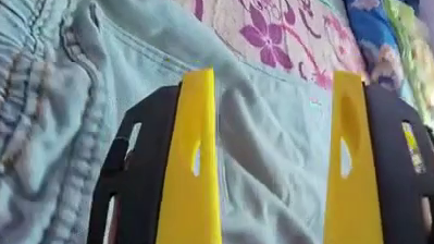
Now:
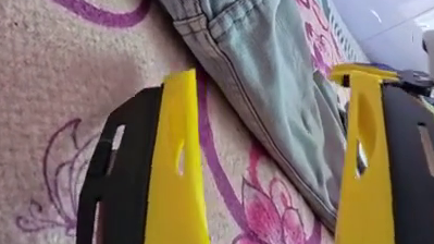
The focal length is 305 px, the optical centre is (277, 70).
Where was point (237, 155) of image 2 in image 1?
out of view
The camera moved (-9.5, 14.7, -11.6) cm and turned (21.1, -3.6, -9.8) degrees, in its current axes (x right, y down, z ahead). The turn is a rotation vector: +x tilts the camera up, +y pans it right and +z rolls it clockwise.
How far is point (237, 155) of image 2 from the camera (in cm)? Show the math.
Same point in image 1: out of view, so can't triangulate
Estimated depth: about 23.5 cm
